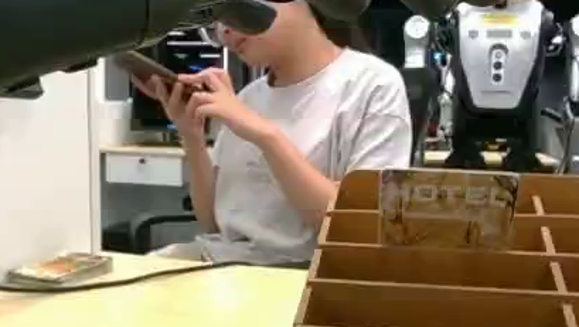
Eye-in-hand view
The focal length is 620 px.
depth at pixel (469, 184)	25 centimeters
proximity winner pixel (530, 272) vs pixel (531, 198)	pixel (530, 272)
camera range to pixel (511, 238)	28 centimeters
straight-line distance pixel (469, 184) to pixel (531, 198)	7 centimeters
